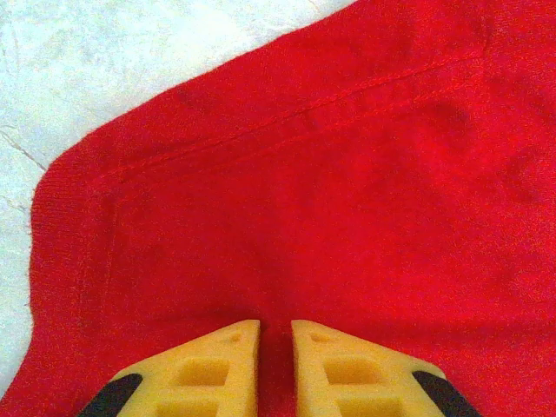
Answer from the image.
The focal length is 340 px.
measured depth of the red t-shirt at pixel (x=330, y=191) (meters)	0.107
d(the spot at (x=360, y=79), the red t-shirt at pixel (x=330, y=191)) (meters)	0.034
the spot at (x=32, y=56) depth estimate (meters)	0.096
